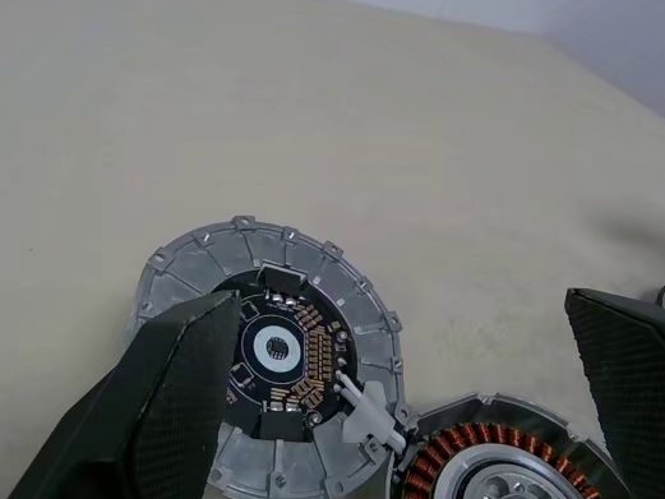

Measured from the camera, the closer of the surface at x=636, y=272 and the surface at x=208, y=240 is the surface at x=208, y=240.
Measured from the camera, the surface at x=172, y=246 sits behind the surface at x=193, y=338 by 0.074 metres.
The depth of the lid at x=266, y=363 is 0.153 metres.
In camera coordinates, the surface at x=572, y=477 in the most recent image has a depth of 0.156 metres.
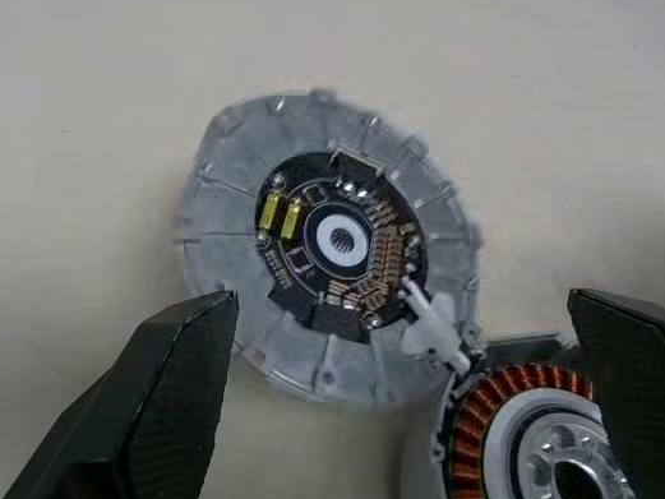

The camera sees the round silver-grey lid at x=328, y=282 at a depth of 0.134 metres.
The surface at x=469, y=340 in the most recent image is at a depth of 0.138 metres.
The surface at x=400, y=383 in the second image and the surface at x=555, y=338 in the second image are 0.057 metres apart.
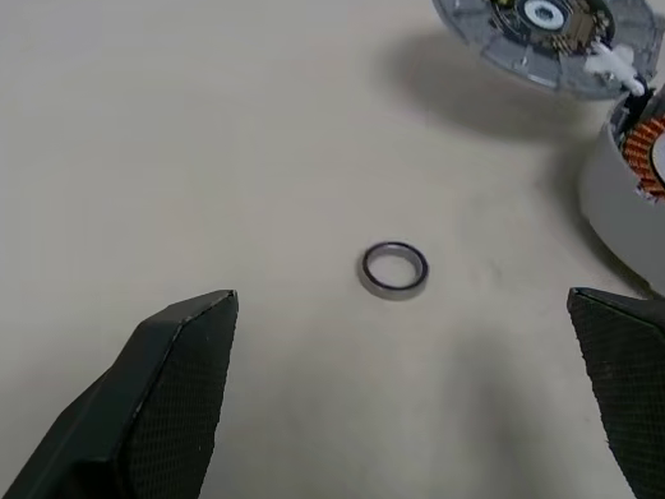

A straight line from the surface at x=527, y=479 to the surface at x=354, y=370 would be 0.046 metres long.
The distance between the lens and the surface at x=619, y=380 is 0.081 metres.
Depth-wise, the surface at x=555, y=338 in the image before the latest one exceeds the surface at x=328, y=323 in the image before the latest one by 0.022 metres.
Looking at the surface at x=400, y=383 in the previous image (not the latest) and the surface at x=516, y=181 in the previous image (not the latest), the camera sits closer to the surface at x=400, y=383 in the previous image (not the latest).
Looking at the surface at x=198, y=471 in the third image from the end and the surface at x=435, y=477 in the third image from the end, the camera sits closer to the surface at x=198, y=471 in the third image from the end.
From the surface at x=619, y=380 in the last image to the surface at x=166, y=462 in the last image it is 0.071 metres.
